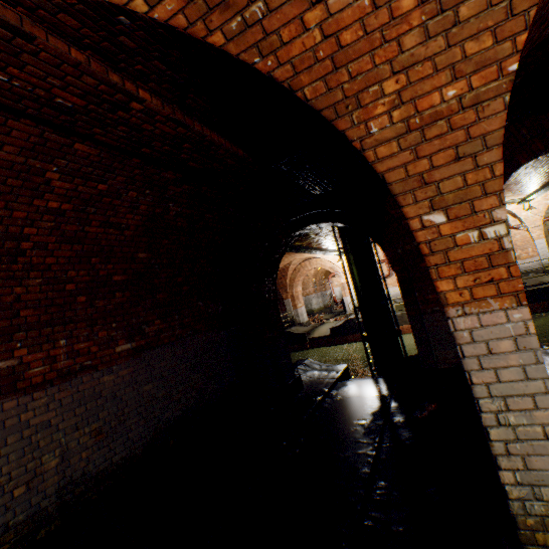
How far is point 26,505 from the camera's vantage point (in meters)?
3.63

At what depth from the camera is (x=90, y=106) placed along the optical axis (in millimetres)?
2766

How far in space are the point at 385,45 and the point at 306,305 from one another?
2771 centimetres

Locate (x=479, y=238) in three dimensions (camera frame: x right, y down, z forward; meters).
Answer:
(1.35, -0.24, 2.16)

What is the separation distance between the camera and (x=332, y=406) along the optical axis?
24.9ft

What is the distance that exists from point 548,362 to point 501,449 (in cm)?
620

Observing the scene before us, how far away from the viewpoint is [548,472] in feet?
6.94

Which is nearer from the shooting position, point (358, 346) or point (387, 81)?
point (387, 81)

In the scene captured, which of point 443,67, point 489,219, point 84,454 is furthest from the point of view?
point 84,454

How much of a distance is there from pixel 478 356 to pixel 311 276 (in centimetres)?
2633

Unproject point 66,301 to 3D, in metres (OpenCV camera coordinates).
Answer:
(-2.84, 0.35, 4.35)

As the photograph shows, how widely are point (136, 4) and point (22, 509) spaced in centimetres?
494

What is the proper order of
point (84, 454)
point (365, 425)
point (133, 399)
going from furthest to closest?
point (365, 425), point (133, 399), point (84, 454)

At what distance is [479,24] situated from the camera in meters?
1.78

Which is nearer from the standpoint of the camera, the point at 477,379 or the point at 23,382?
the point at 477,379

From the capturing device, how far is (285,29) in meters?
1.93

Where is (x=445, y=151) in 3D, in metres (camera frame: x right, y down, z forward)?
(1.13, -0.82, 2.12)

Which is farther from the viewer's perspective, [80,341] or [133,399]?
[133,399]

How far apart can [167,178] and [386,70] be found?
3505 millimetres

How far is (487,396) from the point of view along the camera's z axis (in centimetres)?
223

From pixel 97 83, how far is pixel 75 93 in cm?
21

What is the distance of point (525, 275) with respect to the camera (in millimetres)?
18201

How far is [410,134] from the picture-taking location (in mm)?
2139
